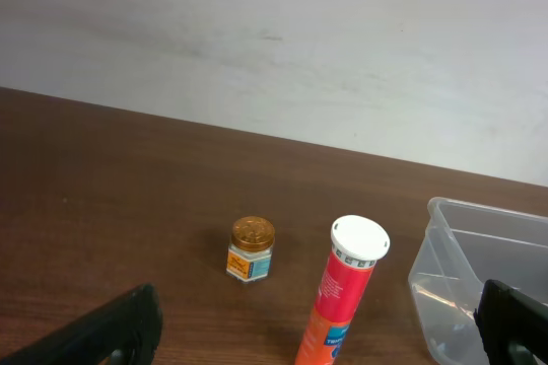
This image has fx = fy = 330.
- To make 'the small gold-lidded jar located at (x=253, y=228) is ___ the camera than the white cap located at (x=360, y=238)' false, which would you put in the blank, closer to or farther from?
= closer to
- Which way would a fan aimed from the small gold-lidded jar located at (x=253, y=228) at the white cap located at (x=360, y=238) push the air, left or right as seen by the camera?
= right
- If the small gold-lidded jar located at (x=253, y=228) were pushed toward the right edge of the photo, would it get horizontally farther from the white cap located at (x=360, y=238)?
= no
